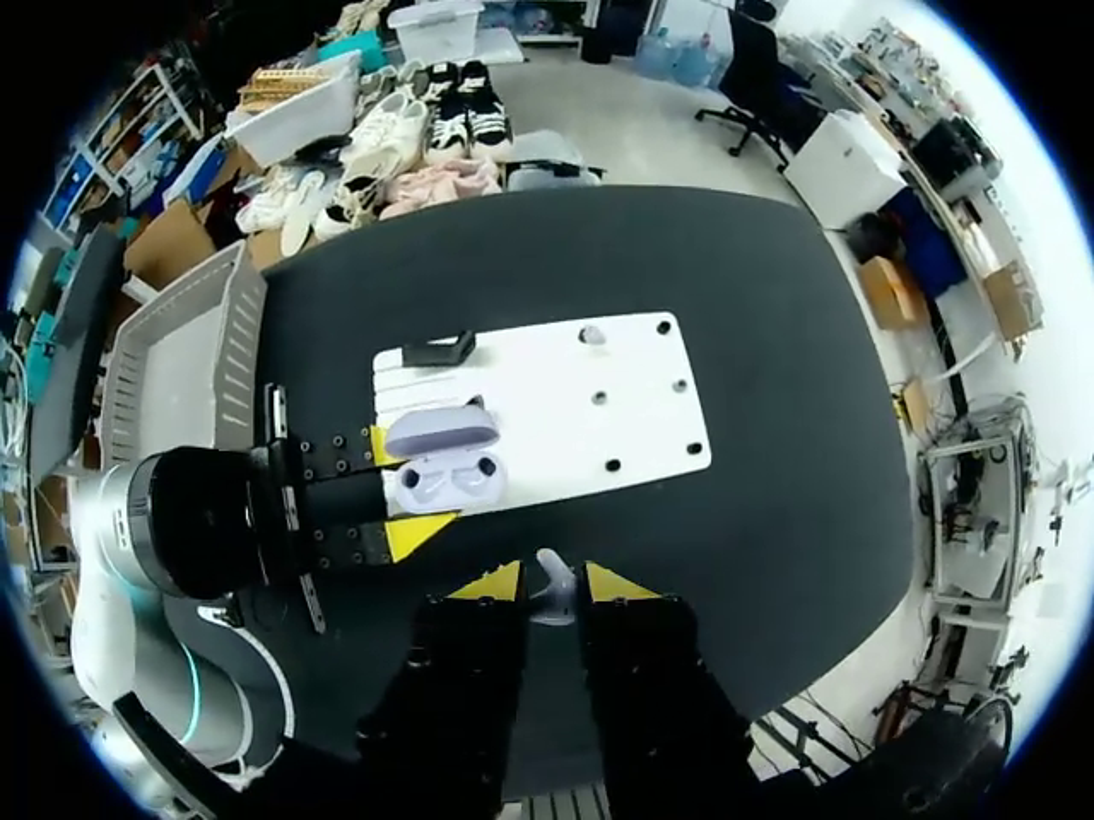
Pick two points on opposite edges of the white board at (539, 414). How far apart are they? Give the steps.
Real span: about 15.6 cm
Edge pixels: (524, 329), (555, 499)
Apparent span = sqrt((555 - 524)^2 + (499 - 329)^2) = 173 px
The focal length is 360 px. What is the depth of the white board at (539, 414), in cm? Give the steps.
Distance from the camera = focal length * real span / apparent span = 360 * 15.6 / 173 = 32.5 cm
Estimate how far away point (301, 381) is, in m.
0.31
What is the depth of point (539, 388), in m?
0.32
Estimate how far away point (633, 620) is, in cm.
8.1
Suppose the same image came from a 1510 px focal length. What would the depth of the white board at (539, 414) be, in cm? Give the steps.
Distance from the camera = focal length * real span / apparent span = 1510 * 15.6 / 173 = 136.2 cm
